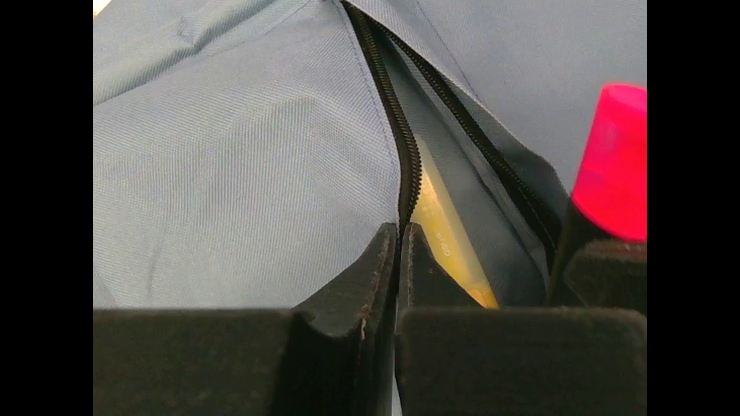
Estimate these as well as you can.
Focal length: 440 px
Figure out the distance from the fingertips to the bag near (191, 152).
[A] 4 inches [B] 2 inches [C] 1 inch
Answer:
A
